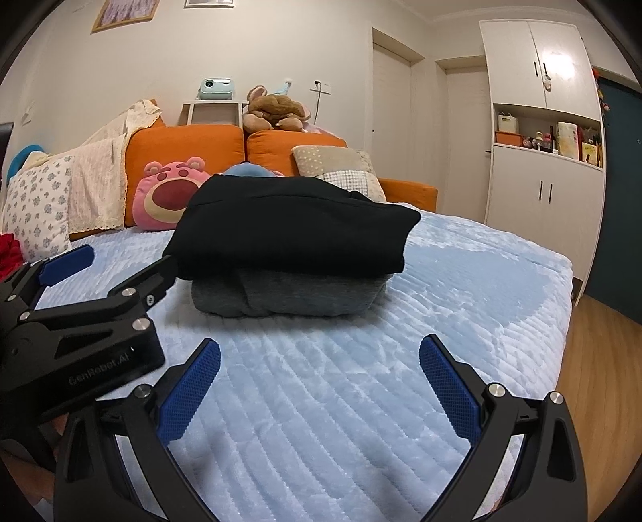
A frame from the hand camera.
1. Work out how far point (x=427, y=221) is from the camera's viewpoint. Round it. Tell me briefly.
The estimated depth of point (x=427, y=221) from the camera is 0.8 m.
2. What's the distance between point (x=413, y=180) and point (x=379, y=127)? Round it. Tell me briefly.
In the real scene, point (x=413, y=180) and point (x=379, y=127) are separated by 0.7 m, point to point.
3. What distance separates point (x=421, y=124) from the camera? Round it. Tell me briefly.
The estimated depth of point (x=421, y=124) from the camera is 2.1 m.
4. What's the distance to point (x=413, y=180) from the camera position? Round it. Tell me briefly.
The distance from the camera to point (x=413, y=180) is 2.3 m.
